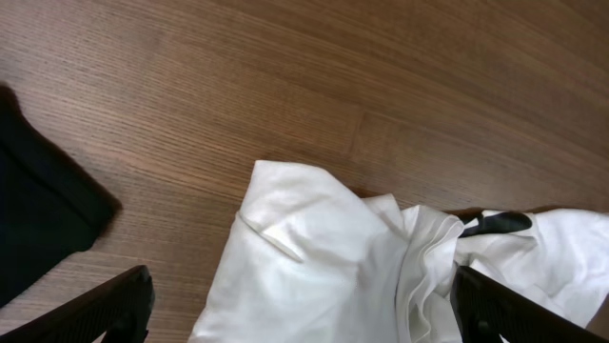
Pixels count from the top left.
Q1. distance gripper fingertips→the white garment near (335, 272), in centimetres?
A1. approx. 14.8 cm

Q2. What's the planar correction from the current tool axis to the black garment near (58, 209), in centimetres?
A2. 15.1 cm to the left, 3.1 cm down

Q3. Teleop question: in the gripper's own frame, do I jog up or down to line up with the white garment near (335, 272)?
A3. down

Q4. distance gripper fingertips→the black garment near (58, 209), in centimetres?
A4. approx. 17.8 cm

